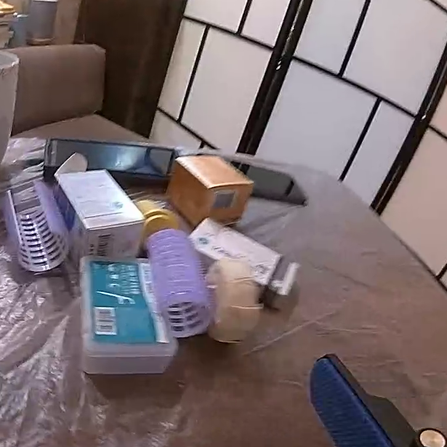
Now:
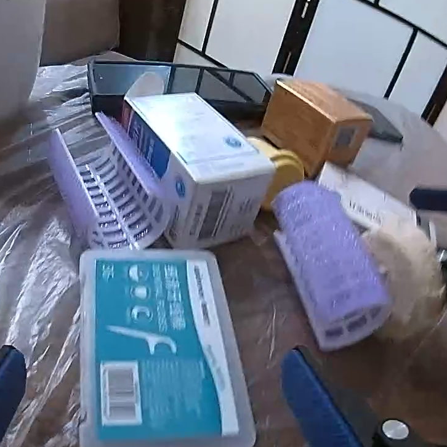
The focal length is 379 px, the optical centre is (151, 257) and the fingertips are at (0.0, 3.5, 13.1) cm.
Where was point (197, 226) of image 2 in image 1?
[92, 256]
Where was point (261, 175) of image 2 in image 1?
[134, 226]
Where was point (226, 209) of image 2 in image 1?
[111, 246]
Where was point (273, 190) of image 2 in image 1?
[145, 235]
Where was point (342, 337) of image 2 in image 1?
[176, 332]
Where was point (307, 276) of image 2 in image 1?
[152, 288]
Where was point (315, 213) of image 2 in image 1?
[164, 249]
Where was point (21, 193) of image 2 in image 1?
out of view
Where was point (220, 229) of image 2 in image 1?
[108, 258]
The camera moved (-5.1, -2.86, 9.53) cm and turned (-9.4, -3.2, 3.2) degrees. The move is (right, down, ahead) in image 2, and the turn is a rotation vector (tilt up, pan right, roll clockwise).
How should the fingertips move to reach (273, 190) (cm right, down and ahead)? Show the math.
In image 1: (145, 235)
Lens distortion: small
Without the rotation = (145, 235) rotated by (9.4, 3.2, -3.2) degrees = (163, 171)
Shift in x = 163 - 273 = -110 px
Pixels from centre = 163 - 151 = 12 px
Depth = (focal length * move right - pixels from centre * move ahead) / shift = (379 * (-5.1) - 12 * 9.53) / (-110) = (-1932.9 - 114.36) / (-110) = -2047.26 / (-110) = 18.6 cm
Right of the camera ≈ 6.3 cm
Down from the camera ≈ -3.4 cm
Offset = (right, down, depth) - fingertips = (6.3, -3.4, 18.6) - (0.0, 3.5, 13.1) = (6.3, -6.9, 5.5) cm
If I closed now, would that point be between the fingertips? no
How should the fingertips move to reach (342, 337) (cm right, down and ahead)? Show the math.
In image 1: (176, 332)
Lens distortion: too large to triangulate
Depth ≈ 14.4 cm
Right of the camera ≈ 8.1 cm
Down from the camera ≈ 3.4 cm
Offset = (right, down, depth) - fingertips = (8.1, 3.4, 14.4) - (0.0, 3.5, 13.1) = (8.1, -0.1, 1.3) cm
If I closed now, would that point be between the fingertips? no
